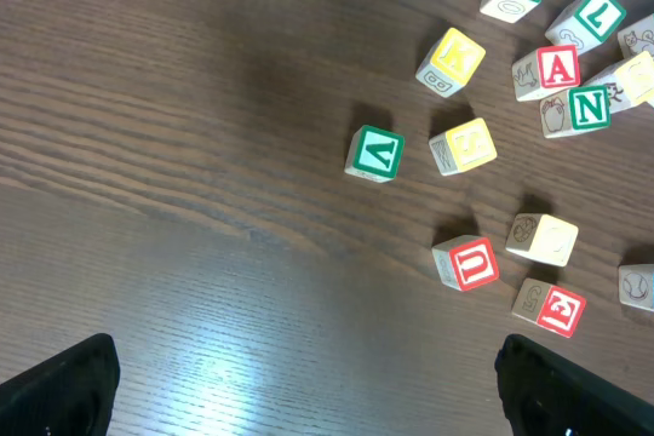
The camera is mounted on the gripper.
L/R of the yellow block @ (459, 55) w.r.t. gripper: right
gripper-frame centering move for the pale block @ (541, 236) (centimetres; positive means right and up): [+16.7, -5.9]
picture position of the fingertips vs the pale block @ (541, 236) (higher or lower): lower
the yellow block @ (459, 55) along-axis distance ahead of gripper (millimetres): 218
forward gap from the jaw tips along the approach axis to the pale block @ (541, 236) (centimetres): 17.0
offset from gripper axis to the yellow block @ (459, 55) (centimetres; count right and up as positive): [+10.6, +5.5]
